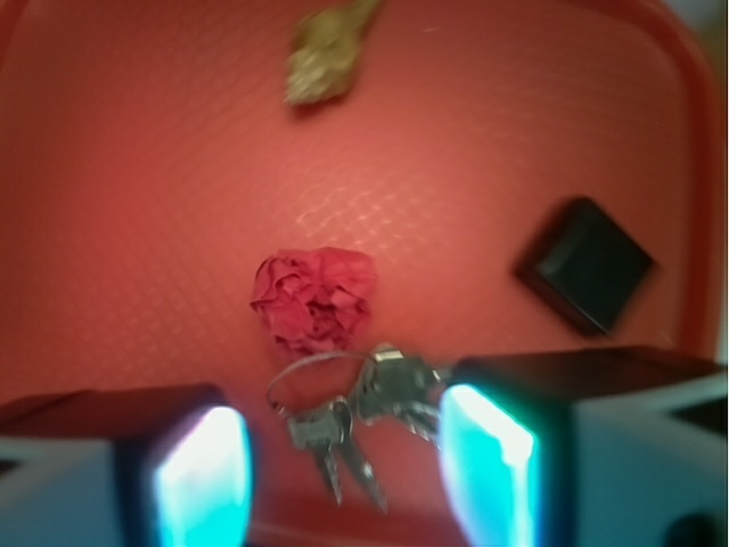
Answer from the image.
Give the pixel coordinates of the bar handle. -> not in view
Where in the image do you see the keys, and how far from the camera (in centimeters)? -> [391, 383], 16.8 cm
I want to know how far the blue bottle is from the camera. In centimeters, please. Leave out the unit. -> not in the image
